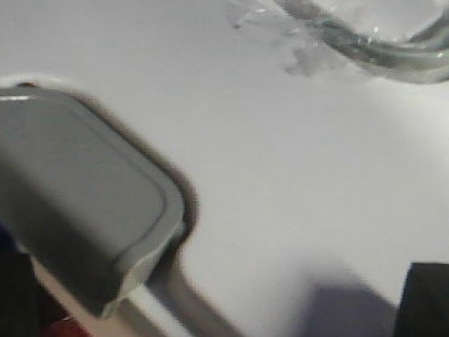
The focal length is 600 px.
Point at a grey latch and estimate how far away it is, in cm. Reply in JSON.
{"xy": [78, 196], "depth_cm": 12.7}
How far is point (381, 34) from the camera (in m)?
0.159
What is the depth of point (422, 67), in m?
0.154
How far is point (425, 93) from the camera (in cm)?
15.3
